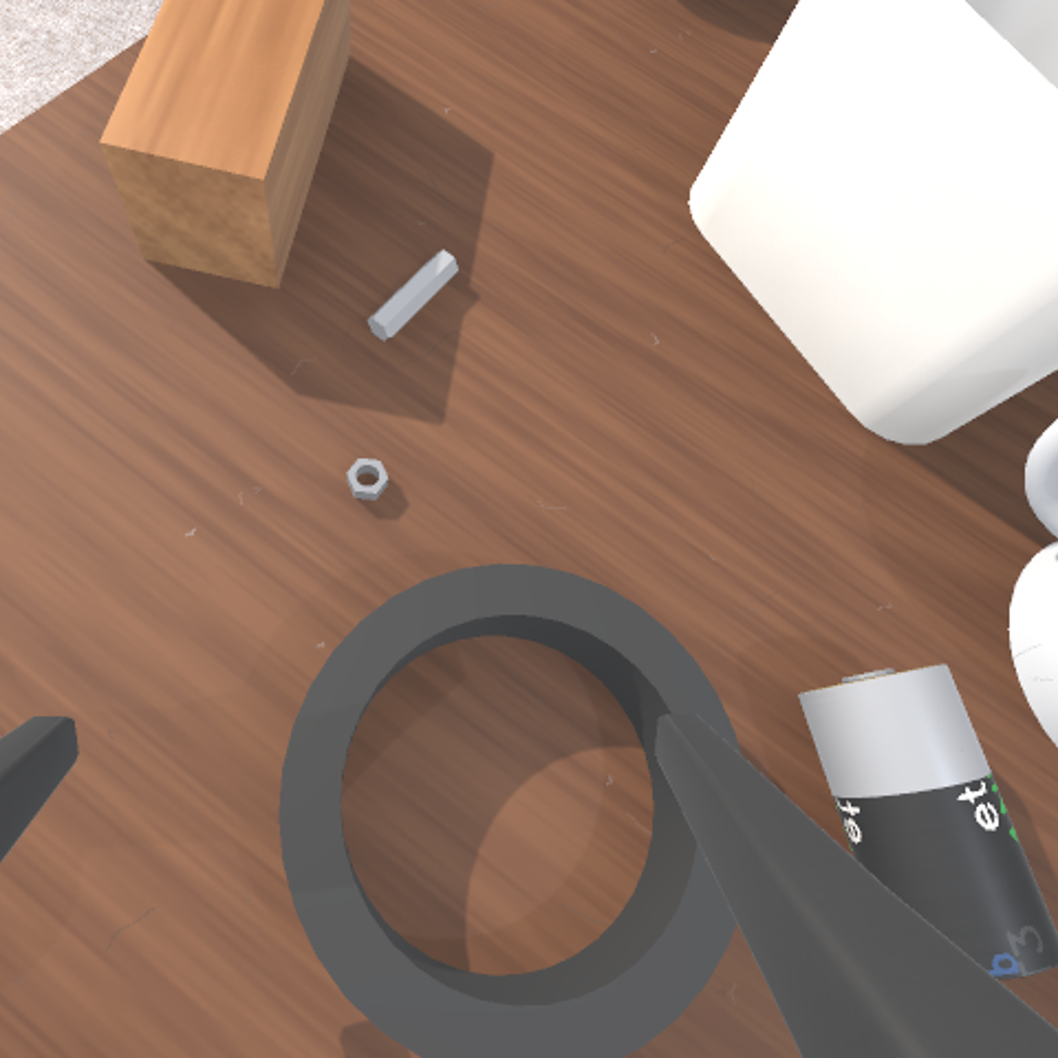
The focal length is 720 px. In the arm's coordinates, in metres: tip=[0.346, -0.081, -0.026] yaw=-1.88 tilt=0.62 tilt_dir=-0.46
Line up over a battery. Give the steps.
Battery: at (931, 814)
Going straight down, the gripper lands at: (362, 750)
Gap right in the image ≈ 0.120 m
Gap up in the image ≈ -0.014 m
Image right, in the arm's axes = (cos(yaw), sin(yaw)) = (cos(-1.88), sin(-1.88)) = (-0.304, -0.953)
Image up, in the arm's axes = (-sin(yaw), cos(yaw)) = (0.953, -0.304)
Move = gap right × image right + gap up × image up = 0.120 × (-0.304, -0.953) + (-0.014) × (0.953, -0.304) = (-0.050, -0.110) m
Target = tip + move = (0.346, -0.081) + (-0.050, -0.110) = (0.296, -0.191) m
Distance to move = √((-0.050)² + (-0.110)²) = 0.121 m
Lined up before the move (within 0.02 m)? 0.121 ≥ 0.02, so no
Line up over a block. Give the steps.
Block: at (225, 131)
Going straight down, the gripper lands at: (362, 750)
Gap right in the image ≈ -0.039 m
Gap up in the image ≈ 0.145 m
Image right, in the arm's axes = (cos(yaw), sin(yaw)) = (cos(-1.88), sin(-1.88)) = (-0.304, -0.953)
Image up, in the arm's axes = (-sin(yaw), cos(yaw)) = (0.953, -0.304)
Move = gap right × image right + gap up × image up = -0.039 × (-0.304, -0.953) + 0.145 × (0.953, -0.304) = (0.150, -0.007) m
Target = tip + move = (0.346, -0.081) + (0.150, -0.007) = (0.496, -0.088) m
Distance to move = √(0.150² + (-0.007)²) = 0.150 m
Lined up before the move (within 0.02 m)? 0.150 ≥ 0.02, so no
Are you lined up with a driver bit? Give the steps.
Driver bit: at (413, 296)
Going straight down, the gripper lands at: (362, 750)
Gap right in the image ≈ 0.010 m
Gap up in the image ≈ 0.125 m
Image right, in the arm's axes = (cos(yaw), sin(yaw)) = (cos(-1.88), sin(-1.88)) = (-0.304, -0.953)
Image up, in the arm's axes = (-sin(yaw), cos(yaw)) = (0.953, -0.304)
Move = gap right × image right + gap up × image up = 0.010 × (-0.304, -0.953) + 0.125 × (0.953, -0.304) = (0.116, -0.048) m
Target = tip + move = (0.346, -0.081) + (0.116, -0.048) = (0.462, -0.129) m
Distance to move = √(0.116² + (-0.048)²) = 0.126 m
Lined up (within 0.02 m)? 0.126 ≥ 0.02, so no
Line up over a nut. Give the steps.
Nut: at (369, 468)
Going straight down, the gripper lands at: (362, 750)
Gap right in the image ≈ -0.001 m
Gap up in the image ≈ 0.072 m
Image right, in the arm's axes = (cos(yaw), sin(yaw)) = (cos(-1.88), sin(-1.88)) = (-0.304, -0.953)
Image up, in the arm's axes = (-sin(yaw), cos(yaw)) = (0.953, -0.304)
Move = gap right × image right + gap up × image up = -0.001 × (-0.304, -0.953) + 0.072 × (0.953, -0.304) = (0.069, -0.021) m
Target = tip + move = (0.346, -0.081) + (0.069, -0.021) = (0.415, -0.102) m
Distance to move = √(0.069² + (-0.021)²) = 0.072 m
Lined up before the move (within 0.02 m)? 0.072 ≥ 0.02, so no
